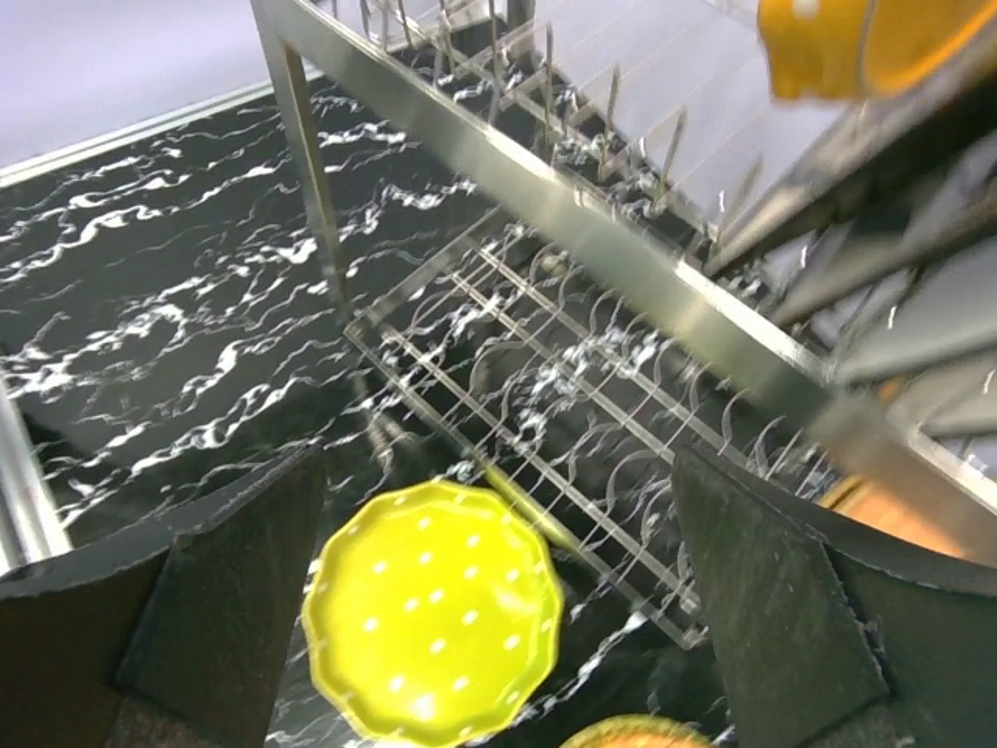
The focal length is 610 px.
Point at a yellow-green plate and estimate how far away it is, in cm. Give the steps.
Position in the image: (433, 603)
Edges: (341, 709), (525, 525)
Size in the image = √((525 − 341)² + (709 − 525)²) = 260 px
Physical size ≈ 19.1 cm
Depth = focal length × physical size ÷ size in the image = 610 × 19.1 ÷ 260 = 44.8 cm
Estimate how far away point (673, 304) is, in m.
0.209
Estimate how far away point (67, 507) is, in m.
0.502
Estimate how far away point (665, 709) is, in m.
0.469
